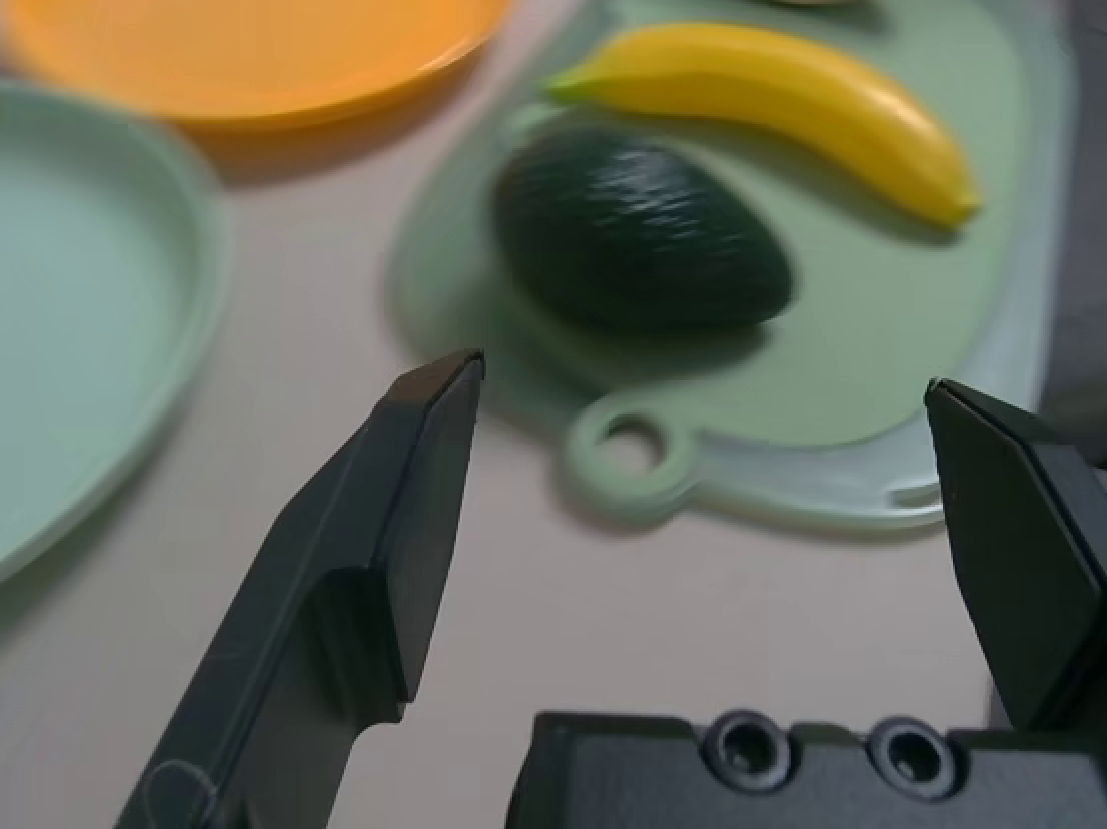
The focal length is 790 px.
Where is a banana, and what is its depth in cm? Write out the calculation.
Pixel: (781, 83)
Edge pixels: (605, 42), (965, 164)
Size in the image = √((965 - 605)² + (164 - 42)²) = 380 px
Physical size ≈ 13.9 cm
Distance = focal length × physical size / size in the image = 790 × 13.9 / 380 = 28.9 cm
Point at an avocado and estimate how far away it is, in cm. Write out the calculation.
Pixel: (625, 239)
Edge pixels: (507, 164), (757, 324)
Size in the image = √((757 - 507)² + (324 - 164)²) = 297 px
Physical size ≈ 8.2 cm
Distance = focal length × physical size / size in the image = 790 × 8.2 / 297 = 21.8 cm
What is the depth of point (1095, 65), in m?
1.945
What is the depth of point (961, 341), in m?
0.252
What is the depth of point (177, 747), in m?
0.061
